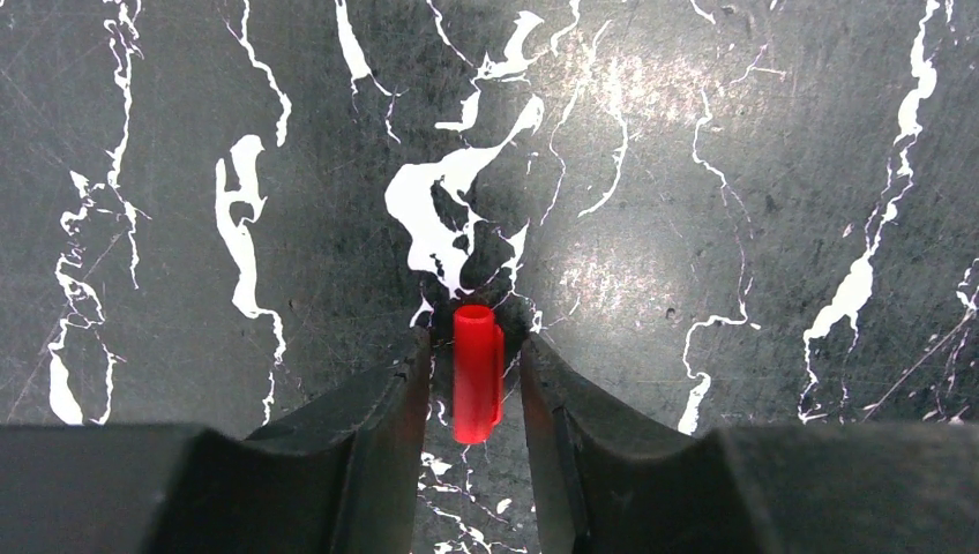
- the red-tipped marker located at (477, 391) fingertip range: 15 millimetres
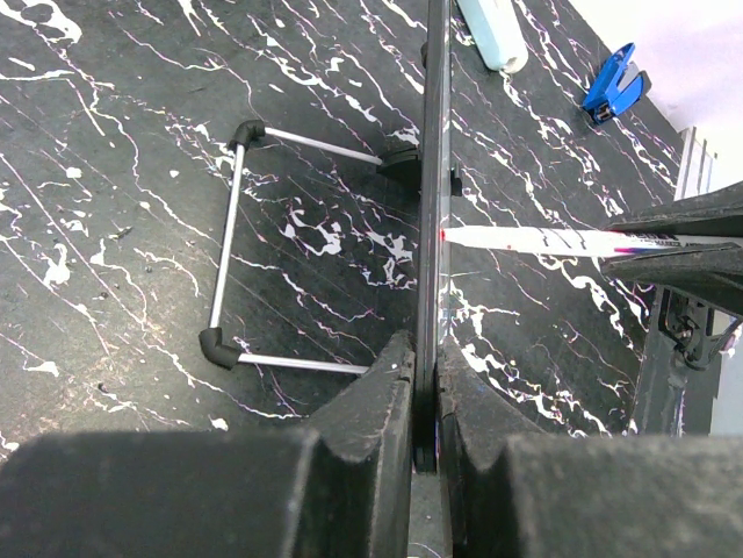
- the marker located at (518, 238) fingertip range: 64 millimetres
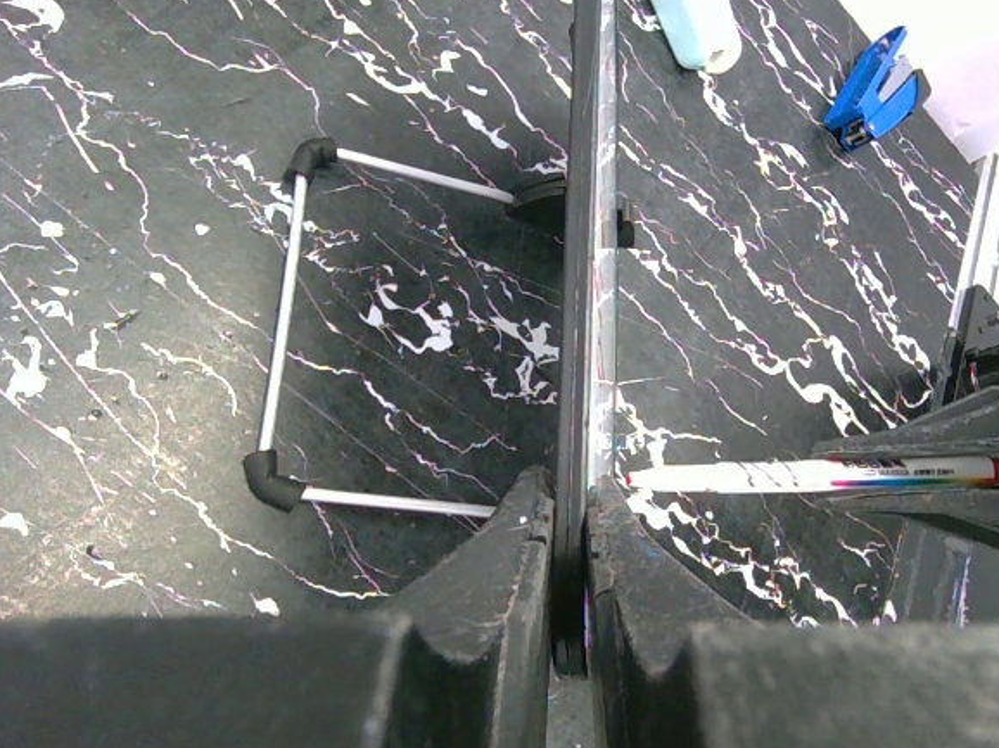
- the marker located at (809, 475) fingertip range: 119 millimetres
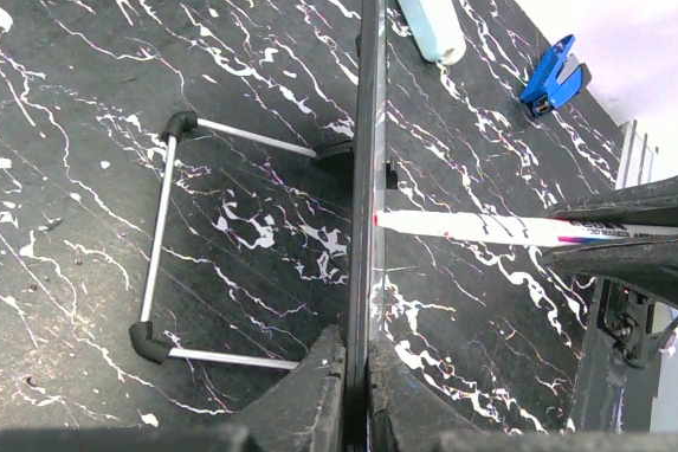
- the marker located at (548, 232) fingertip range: 83 millimetres
